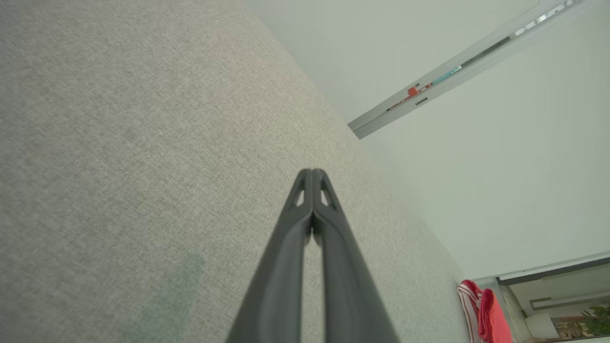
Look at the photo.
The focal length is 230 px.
Q1. Say the depth of the garment @ [485, 315].
A1. roughly 44.6 cm

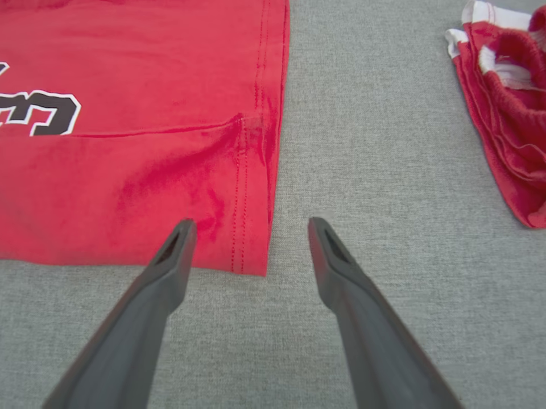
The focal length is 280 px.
Q2. Say the depth of the spot at [369, 385].
A2. roughly 6.1 cm

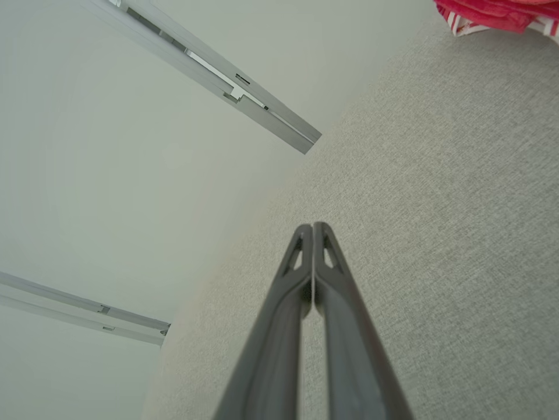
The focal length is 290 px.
Q3. Say the depth of the garment @ [548, 18].
A3. roughly 14.4 cm

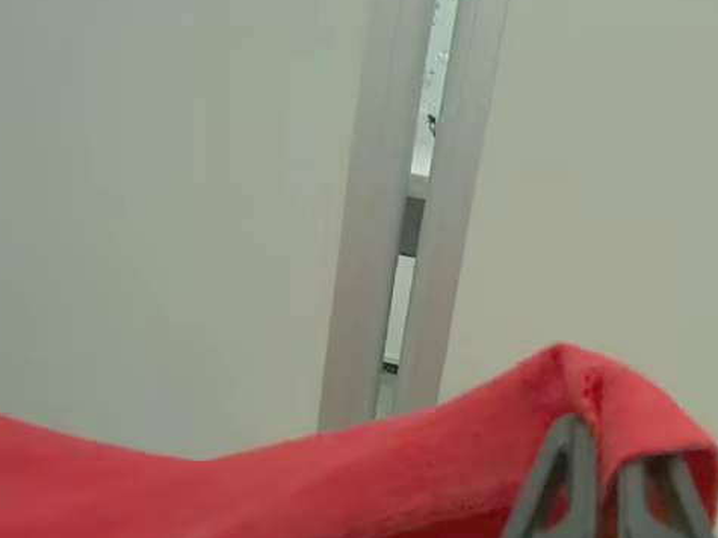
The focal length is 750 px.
Q4. Say the depth of the spot at [257, 160].
A4. roughly 57.7 cm

